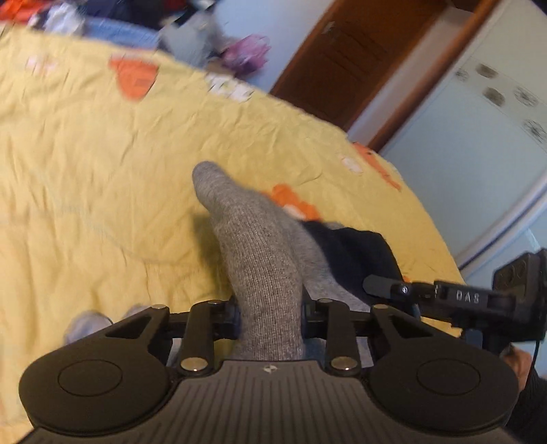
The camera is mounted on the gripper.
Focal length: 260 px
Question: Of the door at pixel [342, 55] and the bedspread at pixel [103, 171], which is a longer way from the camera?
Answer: door

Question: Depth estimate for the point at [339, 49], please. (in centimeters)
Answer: 175.3

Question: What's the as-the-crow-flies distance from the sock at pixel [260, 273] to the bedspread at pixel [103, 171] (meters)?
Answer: 0.175

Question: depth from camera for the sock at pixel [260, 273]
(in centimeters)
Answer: 12.5

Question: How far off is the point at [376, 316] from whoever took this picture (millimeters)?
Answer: 85

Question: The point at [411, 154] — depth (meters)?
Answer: 1.130

